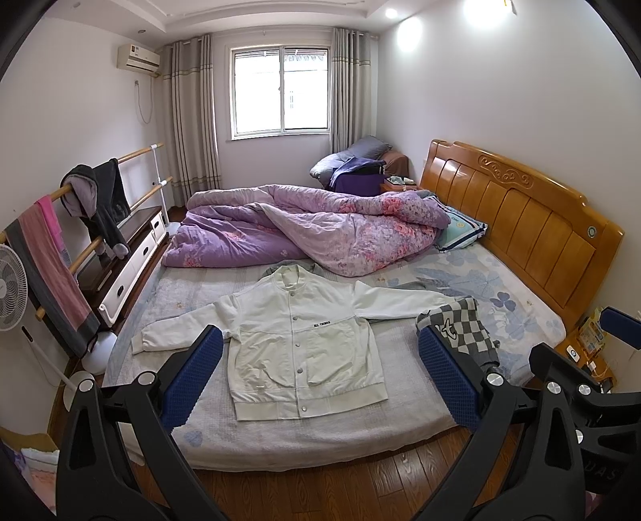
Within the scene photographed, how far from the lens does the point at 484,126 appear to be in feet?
3.83

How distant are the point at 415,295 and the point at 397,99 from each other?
7.842 feet

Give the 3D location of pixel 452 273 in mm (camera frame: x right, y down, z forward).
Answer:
(611, 70, 1018)

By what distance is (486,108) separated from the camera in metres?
1.08

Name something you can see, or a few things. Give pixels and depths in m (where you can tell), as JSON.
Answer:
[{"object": "folded grey-and-white checkered sweater", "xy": [464, 329], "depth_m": 0.649}, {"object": "wooden headboard", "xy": [521, 225], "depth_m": 0.928}, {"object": "white button-front jacket", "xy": [296, 341], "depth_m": 0.708}, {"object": "rumpled purple floral duvet", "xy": [304, 225], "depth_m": 1.115}, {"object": "bed", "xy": [320, 433], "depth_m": 0.480}, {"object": "clothes rail", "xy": [89, 252]}]

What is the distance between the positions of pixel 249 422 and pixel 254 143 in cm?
306.6

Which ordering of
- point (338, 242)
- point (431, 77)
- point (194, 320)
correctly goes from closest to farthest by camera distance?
1. point (194, 320)
2. point (338, 242)
3. point (431, 77)

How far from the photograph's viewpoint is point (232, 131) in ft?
8.79

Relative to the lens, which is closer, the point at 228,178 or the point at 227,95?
the point at 227,95

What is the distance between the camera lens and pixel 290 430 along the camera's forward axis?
48.3cm

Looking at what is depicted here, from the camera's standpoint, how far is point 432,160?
173.7 cm

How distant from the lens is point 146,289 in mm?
880

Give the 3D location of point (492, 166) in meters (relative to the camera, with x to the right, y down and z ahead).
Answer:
(1.014, -0.532, 1.102)

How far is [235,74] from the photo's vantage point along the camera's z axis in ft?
7.55

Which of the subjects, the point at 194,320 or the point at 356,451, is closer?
the point at 356,451

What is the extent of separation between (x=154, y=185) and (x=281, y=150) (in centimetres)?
165.2

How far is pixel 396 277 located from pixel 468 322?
1.285 ft

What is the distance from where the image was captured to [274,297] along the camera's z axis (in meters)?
0.86
